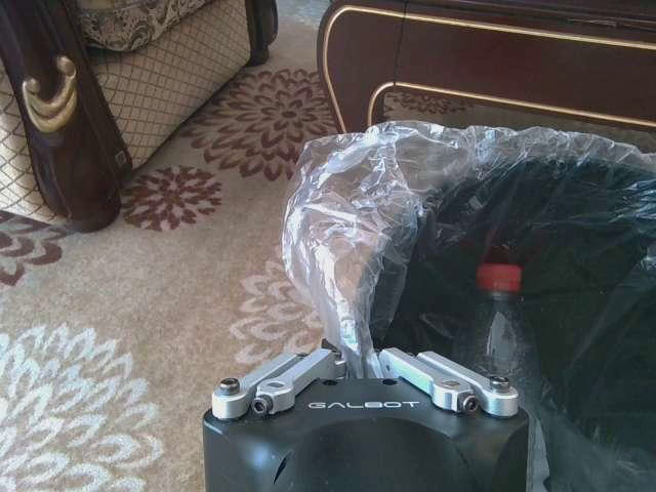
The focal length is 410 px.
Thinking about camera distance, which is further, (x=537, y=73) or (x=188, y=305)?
(x=188, y=305)

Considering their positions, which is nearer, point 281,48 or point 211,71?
point 211,71

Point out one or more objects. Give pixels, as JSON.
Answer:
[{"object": "trash bin", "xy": [574, 309]}, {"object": "red-capped bottle", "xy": [499, 309]}]

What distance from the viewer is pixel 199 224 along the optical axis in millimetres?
834

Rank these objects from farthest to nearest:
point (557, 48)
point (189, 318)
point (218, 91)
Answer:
point (218, 91)
point (189, 318)
point (557, 48)

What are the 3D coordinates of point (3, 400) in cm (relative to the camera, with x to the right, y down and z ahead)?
(-47.1, 21.4, 57.9)

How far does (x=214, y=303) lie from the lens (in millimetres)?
706

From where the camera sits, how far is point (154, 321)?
2.220ft

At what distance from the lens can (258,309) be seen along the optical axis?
27.63 inches

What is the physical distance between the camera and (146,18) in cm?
72.2

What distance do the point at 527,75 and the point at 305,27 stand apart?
51.08 inches

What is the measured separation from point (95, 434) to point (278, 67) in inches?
46.26

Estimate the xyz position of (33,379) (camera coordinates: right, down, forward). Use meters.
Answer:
(-0.445, 0.191, 0.600)

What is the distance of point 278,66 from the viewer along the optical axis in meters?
1.339

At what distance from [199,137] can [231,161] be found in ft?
0.452

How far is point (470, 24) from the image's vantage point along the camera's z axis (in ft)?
1.685

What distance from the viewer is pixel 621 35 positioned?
0.476 meters

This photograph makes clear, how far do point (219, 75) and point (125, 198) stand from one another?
1.504ft
